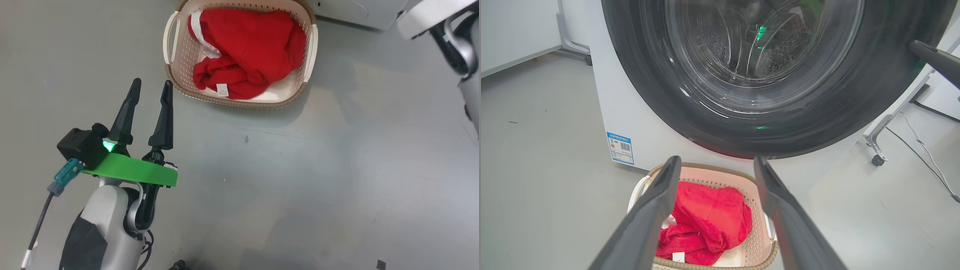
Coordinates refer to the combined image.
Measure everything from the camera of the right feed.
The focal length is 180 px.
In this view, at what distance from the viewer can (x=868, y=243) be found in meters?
0.644

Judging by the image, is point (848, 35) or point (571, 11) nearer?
point (848, 35)

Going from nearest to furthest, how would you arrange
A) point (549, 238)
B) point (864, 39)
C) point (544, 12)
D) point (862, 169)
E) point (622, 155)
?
point (864, 39), point (549, 238), point (622, 155), point (544, 12), point (862, 169)

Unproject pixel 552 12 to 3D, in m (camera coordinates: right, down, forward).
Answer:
(-0.794, -0.612, 0.788)

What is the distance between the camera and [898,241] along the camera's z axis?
711mm

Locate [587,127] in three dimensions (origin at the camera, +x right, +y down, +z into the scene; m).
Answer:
(-0.435, -0.050, 0.576)

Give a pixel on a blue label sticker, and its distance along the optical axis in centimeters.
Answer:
[621,148], 49.8 centimeters

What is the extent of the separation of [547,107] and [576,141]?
0.605 feet

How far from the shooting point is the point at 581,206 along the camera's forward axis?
404mm

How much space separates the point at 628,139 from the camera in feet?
1.546

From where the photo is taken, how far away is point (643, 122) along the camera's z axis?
42.8 cm

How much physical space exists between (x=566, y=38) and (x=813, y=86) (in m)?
1.204

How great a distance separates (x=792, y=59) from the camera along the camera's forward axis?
13.25 inches

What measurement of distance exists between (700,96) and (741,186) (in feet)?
0.787

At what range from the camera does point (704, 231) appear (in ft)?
1.157

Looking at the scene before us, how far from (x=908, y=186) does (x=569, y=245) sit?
1.578 m

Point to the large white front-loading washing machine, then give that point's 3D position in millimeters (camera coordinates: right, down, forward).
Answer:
(630, 112), at (-212, -71, 418)

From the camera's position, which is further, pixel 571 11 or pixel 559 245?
pixel 571 11

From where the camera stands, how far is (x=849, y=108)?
0.997ft
